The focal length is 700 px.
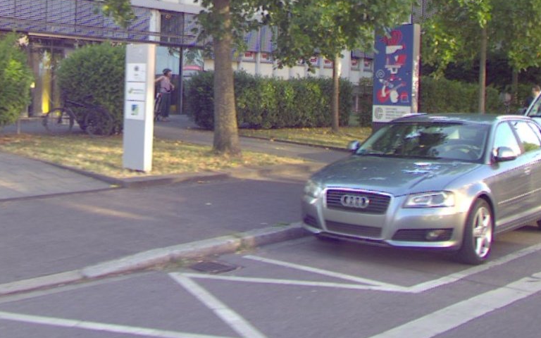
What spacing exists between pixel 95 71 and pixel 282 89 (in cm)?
730

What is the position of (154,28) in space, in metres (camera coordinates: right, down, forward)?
(-5.02, -5.93, 30.38)

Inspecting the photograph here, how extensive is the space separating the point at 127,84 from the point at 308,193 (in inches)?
188

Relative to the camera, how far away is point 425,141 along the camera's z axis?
31.6 ft

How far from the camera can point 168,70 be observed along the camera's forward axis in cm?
2772

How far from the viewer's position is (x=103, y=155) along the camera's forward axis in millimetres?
12244

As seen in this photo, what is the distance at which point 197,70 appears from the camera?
20447mm

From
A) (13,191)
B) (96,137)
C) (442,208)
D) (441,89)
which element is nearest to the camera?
(442,208)

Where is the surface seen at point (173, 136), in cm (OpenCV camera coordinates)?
(-232, -72, 1681)

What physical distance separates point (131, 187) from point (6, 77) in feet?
15.9

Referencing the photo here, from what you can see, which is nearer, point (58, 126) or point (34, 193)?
point (34, 193)

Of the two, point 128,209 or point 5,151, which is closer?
point 128,209

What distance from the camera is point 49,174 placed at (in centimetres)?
1035

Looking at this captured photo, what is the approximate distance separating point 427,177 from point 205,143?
29.0ft

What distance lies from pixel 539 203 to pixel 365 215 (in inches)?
98.2

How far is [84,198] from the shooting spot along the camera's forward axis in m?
9.00

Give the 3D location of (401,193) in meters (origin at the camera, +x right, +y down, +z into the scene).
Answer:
(1.18, 0.20, 7.16)

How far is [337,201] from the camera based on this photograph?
24.4 ft

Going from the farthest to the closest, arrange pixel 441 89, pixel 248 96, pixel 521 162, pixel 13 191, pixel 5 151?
1. pixel 441 89
2. pixel 248 96
3. pixel 5 151
4. pixel 13 191
5. pixel 521 162

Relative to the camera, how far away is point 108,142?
46.6 feet

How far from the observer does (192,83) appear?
66.8 ft

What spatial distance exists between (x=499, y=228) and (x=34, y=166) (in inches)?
261

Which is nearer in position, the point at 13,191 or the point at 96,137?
the point at 13,191
